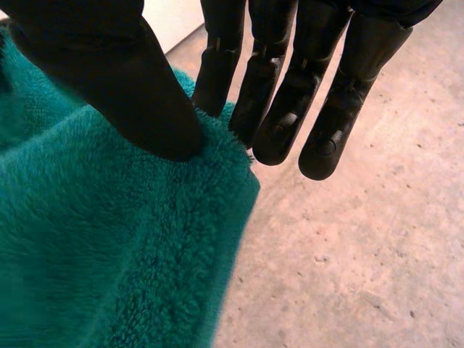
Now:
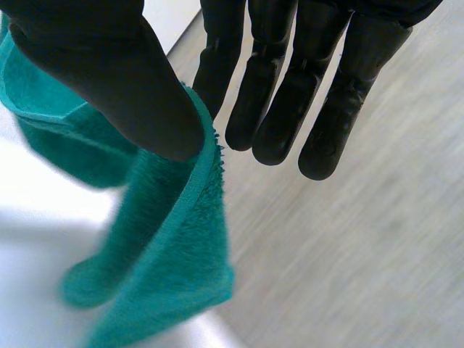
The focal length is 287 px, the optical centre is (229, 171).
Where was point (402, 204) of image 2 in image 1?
[286, 316]
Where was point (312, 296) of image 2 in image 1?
out of view
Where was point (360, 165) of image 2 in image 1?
[253, 273]
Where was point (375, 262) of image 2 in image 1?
out of view
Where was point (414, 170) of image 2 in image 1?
[297, 282]
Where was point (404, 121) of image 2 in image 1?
[292, 234]
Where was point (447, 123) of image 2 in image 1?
[324, 241]
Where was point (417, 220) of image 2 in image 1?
[298, 333]
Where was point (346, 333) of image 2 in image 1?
out of view
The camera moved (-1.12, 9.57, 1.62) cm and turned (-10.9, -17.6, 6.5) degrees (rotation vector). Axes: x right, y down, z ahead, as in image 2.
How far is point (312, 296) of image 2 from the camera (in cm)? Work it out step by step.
Match in image 1: out of view, so can't triangulate
Estimated depth: about 55.1 cm
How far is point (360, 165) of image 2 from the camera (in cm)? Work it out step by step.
Match in image 1: (253, 273)
Lens distortion: small
Without the rotation = (253, 273) rotated by (10.9, 17.6, -6.5) degrees = (353, 212)
Disparity in y = 212 - 165 = 47 px
Pixels from centre = 212 - 171 = 41 px
Depth = (focal length * move down - pixels from centre * move ahead) / disparity = (287 * 9.57 - 41 * 1.62) / 47 = (2746.59 - 66.42) / 47 = 2680.17 / 47 = 57.0 cm
